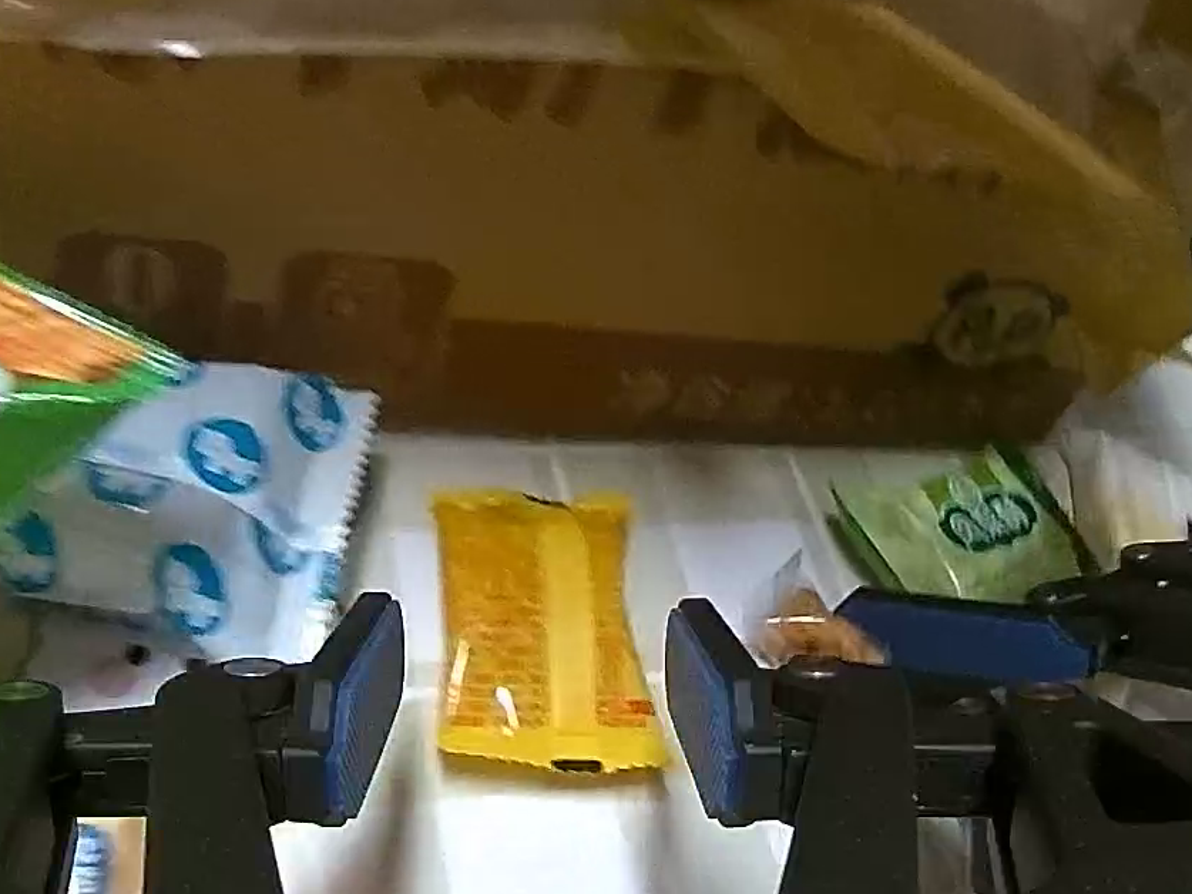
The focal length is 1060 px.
(1) If this photo were flipped top-to-bottom, would the green packet @ [981, 527] appear to the left or right of the yellow packet @ [539, 682]?
Solution: right
(2) If a horizontal line sweeps up the photo from its bottom edge, which would it touch first, the green packet @ [981, 527] or the yellow packet @ [539, 682]?
Solution: the yellow packet
(3) Interpolating halfway from the yellow packet @ [539, 682] toward the green packet @ [981, 527], is the new point to the left or right of where you started?
Solution: right
